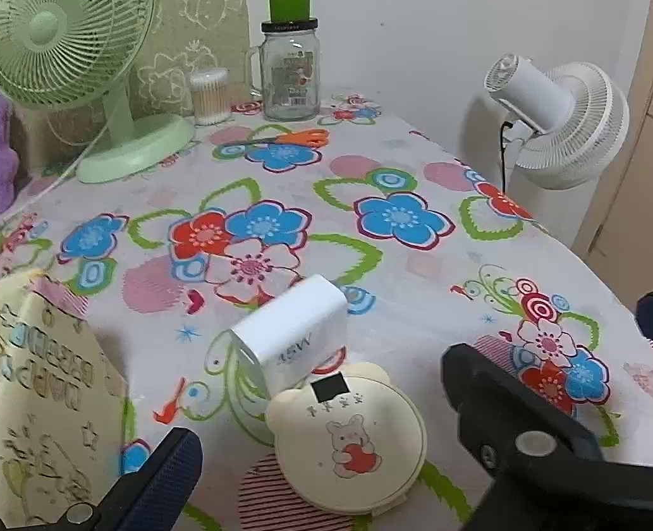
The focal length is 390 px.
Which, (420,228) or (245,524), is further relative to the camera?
(420,228)

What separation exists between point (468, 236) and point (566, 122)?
488 millimetres

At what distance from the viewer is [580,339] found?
0.709ft

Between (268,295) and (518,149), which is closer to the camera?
(268,295)

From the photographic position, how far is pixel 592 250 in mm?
1110

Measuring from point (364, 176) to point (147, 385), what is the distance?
270 millimetres

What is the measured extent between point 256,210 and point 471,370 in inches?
10.84

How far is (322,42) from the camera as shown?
570 millimetres

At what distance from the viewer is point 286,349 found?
176 millimetres

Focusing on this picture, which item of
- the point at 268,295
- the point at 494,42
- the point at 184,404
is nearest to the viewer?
the point at 184,404

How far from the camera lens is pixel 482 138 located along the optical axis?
810 mm

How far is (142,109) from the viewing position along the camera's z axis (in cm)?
52.8

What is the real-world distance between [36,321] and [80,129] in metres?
0.518

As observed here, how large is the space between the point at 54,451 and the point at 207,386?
10.1 centimetres

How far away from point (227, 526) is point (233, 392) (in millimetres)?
74

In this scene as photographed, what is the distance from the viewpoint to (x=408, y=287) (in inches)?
10.04

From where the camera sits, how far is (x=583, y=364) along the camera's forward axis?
7.89 inches

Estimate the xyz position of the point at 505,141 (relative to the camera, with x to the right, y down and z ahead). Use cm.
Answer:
(32.2, -24.0, 64.1)

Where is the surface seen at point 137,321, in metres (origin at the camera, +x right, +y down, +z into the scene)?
(-0.130, 0.034, 0.241)

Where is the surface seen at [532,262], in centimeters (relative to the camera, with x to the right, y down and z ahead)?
(16.1, -0.6, 27.5)

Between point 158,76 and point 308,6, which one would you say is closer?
point 308,6

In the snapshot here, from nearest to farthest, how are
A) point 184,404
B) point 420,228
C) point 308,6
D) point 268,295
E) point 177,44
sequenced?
point 184,404, point 268,295, point 420,228, point 308,6, point 177,44

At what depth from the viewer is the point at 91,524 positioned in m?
0.060
